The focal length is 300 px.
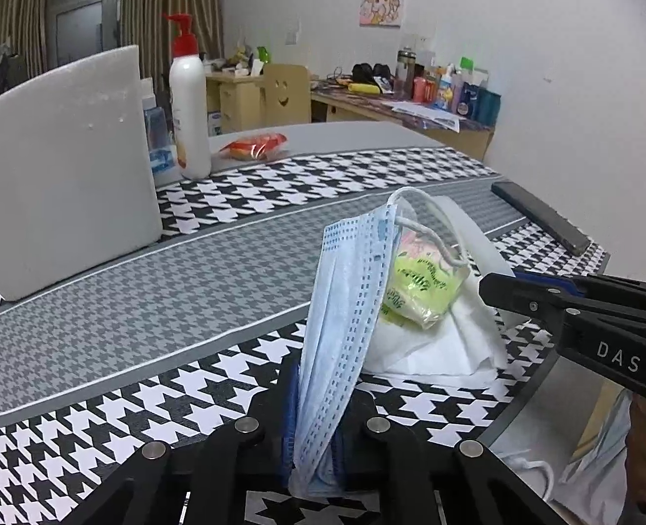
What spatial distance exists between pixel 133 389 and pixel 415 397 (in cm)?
15.1

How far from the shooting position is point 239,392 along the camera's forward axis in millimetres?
138

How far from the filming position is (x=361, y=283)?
0.090m

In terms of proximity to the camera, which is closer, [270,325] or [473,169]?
[270,325]

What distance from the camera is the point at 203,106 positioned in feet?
0.906

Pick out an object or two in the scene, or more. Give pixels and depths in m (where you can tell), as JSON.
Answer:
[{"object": "white pump bottle", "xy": [189, 106], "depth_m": 0.265}, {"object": "white foam block", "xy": [52, 171]}, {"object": "blue face mask", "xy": [345, 299], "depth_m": 0.091}, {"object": "red snack packet", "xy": [256, 145], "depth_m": 0.361}]

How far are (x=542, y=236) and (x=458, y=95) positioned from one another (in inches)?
37.63

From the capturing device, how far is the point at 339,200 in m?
0.300

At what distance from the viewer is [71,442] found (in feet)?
0.309

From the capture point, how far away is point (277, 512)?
9.4cm

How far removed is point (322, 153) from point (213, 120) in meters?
2.244

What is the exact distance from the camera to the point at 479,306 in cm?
18.0

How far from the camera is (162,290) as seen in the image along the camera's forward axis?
186mm

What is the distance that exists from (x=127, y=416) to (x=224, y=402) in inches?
2.13

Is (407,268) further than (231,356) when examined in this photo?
Yes

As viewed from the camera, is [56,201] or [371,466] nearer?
[371,466]

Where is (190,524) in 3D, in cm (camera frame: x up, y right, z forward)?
(-5.0, -2.5, 3.8)

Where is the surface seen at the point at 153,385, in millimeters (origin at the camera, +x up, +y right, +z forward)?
(-64, -90, 133)
